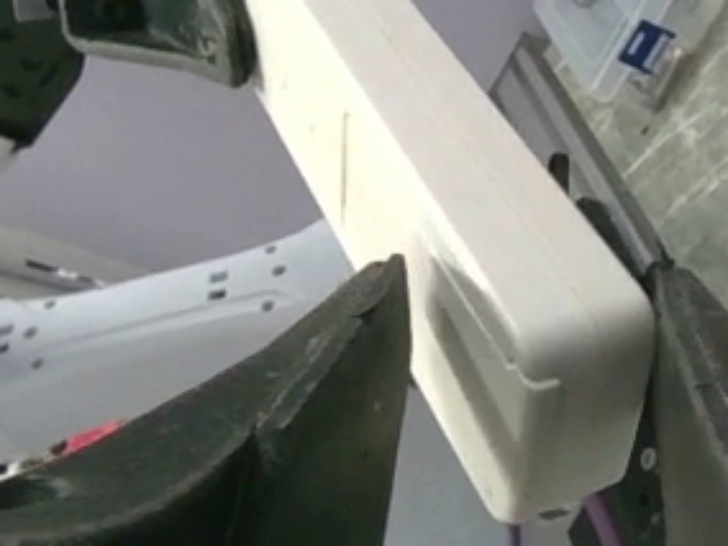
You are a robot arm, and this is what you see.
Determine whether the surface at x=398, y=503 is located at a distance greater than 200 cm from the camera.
No.

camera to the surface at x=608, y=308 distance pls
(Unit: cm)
Roughly 13.1 cm.

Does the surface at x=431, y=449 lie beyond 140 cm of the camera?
No.

